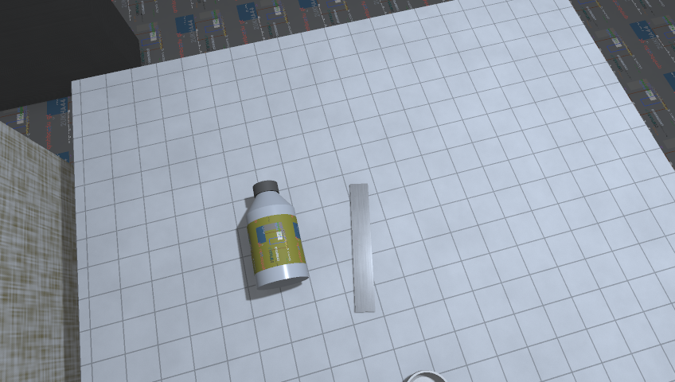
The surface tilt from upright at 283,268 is 77 degrees.
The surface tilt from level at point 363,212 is 0 degrees.
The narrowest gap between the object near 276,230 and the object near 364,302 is 2.2 inches.
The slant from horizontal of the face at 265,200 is 35 degrees.
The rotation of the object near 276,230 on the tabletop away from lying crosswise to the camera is 77 degrees.
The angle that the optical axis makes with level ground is 70 degrees.
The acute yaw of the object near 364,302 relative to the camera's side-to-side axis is 88 degrees.
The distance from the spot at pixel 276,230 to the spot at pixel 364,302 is 5.2 inches.
